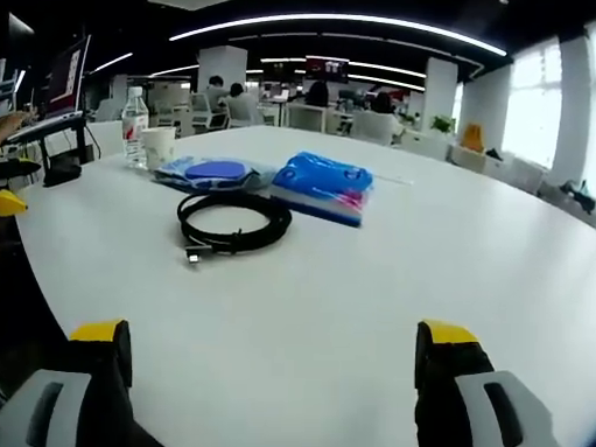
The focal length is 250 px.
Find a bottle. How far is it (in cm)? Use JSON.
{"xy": [135, 118], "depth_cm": 44.2}
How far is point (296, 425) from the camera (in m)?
0.093
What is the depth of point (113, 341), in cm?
7.2
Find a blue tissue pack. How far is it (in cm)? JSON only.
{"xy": [320, 187], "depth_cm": 31.5}
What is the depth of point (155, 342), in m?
0.135
